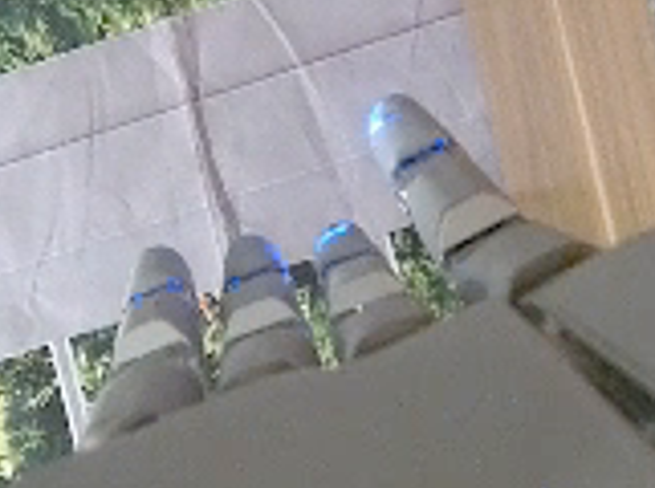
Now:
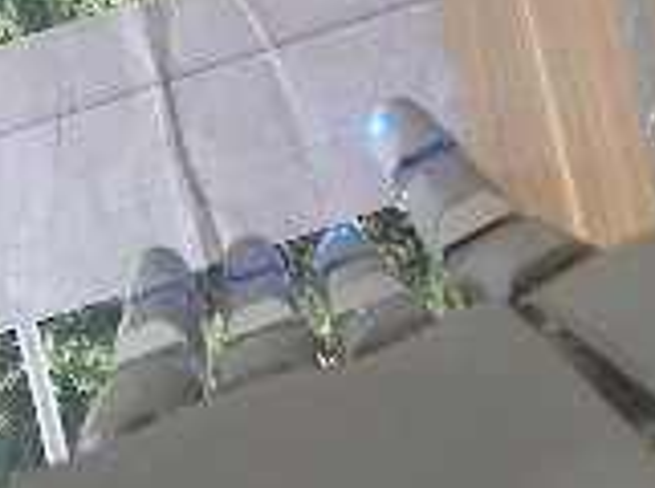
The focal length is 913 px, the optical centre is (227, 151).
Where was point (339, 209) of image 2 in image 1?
[364, 222]
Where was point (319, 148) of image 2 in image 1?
[349, 164]
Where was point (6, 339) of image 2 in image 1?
[39, 356]
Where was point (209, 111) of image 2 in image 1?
[238, 129]
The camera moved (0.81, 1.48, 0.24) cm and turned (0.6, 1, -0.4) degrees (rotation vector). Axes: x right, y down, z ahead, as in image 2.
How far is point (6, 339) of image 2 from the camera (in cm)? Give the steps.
In image 1: (39, 356)
Lens distortion: small, but non-square pixels can throw off triangulation
Estimated depth ≈ 52.7 cm
